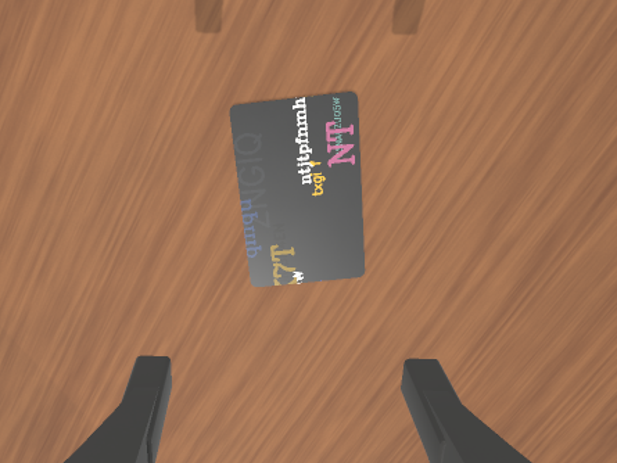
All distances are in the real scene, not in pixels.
- Between the spot at column 56, row 336 and the spot at column 515, row 383, what's the distance?
- 233 mm
- Along the viewing direction, how far away is the card seen at column 300, row 187?
- 238 mm
- In this picture, how far from the camera is the spot at column 56, row 336?
- 254 mm
- Distance of the spot at column 117, row 323 from the lens?
- 255 mm
- Estimate the distance between the camera and the spot at column 158, row 191.
- 233 mm
- How far is the spot at column 117, row 323 from the card seen at column 300, row 187?
- 112 mm
- How much distance lies between the spot at column 158, row 191 and the spot at column 508, row 334, point to point?
- 183 mm
